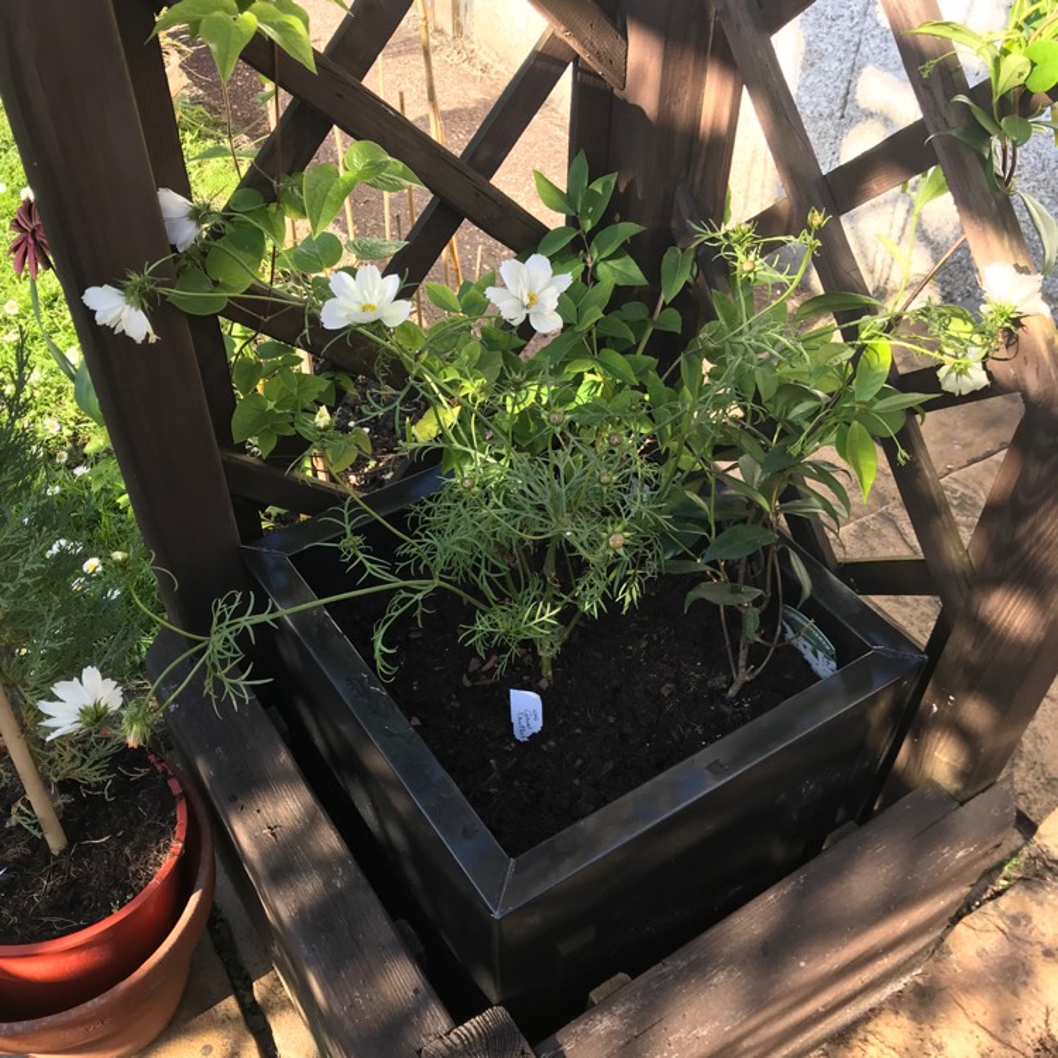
Give the true size of the green leaf at pixel <834, 305> along its longest axis. Tell me briefly.

At its longest, the green leaf at pixel <834, 305> measures roughly 0.07 meters.

I'd like to know the width of the black metal planter box at pixel <614, 847>. Tell me briefly.

The black metal planter box at pixel <614, 847> is roughly 0.46 meters across.

If you measured the white cosmos flower at pixel <364, 299> with a tape, what would you get along its longest side? Tell me briefly.

The estimate for the length of the white cosmos flower at pixel <364, 299> is 0.07 meters.

